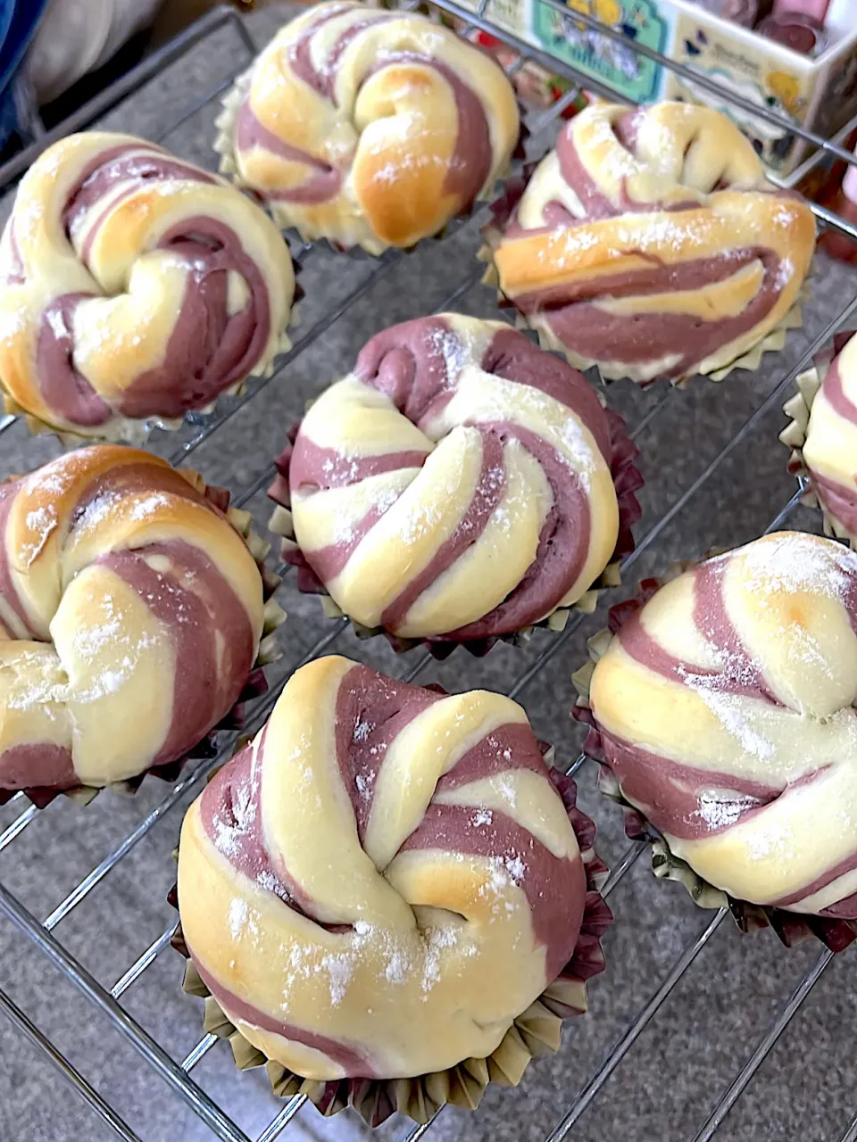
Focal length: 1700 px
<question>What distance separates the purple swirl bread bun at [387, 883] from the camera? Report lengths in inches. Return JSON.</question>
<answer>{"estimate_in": 13.3}</answer>
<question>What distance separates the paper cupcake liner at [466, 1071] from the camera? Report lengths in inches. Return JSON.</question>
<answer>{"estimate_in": 13.8}</answer>
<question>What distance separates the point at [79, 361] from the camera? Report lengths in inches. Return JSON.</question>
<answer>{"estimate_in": 16.6}</answer>
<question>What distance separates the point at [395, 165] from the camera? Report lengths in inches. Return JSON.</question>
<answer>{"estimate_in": 17.3}</answer>
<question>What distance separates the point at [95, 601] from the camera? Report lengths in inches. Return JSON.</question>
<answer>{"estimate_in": 14.6}</answer>
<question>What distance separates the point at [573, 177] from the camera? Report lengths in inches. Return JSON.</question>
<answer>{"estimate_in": 17.1}</answer>
